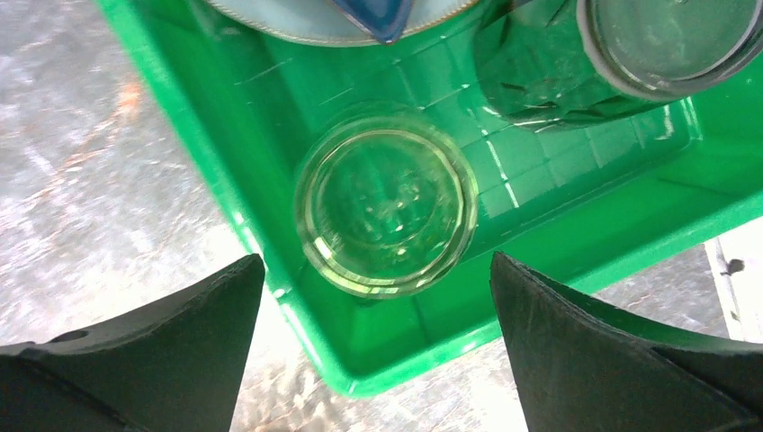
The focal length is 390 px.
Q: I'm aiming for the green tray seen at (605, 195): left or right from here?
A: right
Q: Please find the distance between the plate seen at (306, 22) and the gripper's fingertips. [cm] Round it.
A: Estimated at 12 cm.
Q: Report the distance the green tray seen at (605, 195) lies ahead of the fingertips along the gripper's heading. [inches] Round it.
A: 3 in in the pointing direction.
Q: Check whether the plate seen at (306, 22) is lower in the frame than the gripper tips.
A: No.
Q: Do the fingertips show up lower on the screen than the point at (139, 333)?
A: No.
